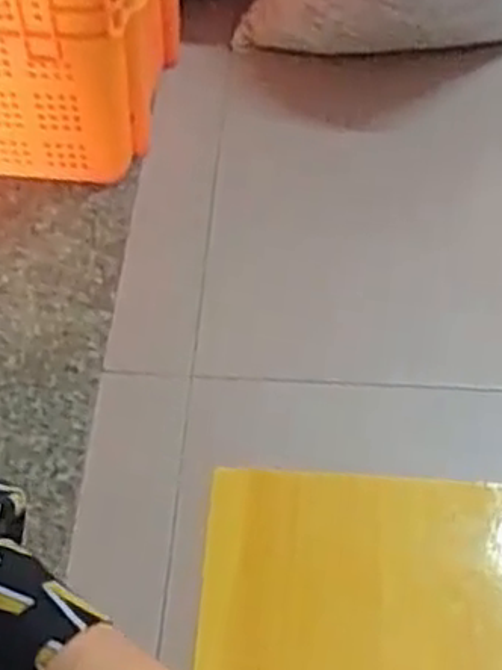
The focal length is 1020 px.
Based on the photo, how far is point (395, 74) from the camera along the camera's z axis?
1500mm

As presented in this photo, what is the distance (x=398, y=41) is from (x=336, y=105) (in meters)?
0.115

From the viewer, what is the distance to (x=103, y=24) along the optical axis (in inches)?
46.09

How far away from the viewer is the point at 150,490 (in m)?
1.158

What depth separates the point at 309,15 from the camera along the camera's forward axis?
4.927 feet

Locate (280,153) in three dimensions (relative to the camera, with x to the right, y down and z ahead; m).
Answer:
(0.039, -0.255, 1.493)

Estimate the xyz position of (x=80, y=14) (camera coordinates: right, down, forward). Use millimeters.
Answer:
(-191, -352, 1156)

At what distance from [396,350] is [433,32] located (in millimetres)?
445

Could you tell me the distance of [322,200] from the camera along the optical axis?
1503 millimetres

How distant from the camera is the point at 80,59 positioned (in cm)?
120.6

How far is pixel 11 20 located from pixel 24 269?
28.6 centimetres

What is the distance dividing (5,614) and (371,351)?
4.157 feet

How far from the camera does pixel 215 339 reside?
154.1cm

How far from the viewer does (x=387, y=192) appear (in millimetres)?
1508

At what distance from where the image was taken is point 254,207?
151.1 centimetres

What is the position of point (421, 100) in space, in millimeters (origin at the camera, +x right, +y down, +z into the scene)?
(235, -324, 1491)
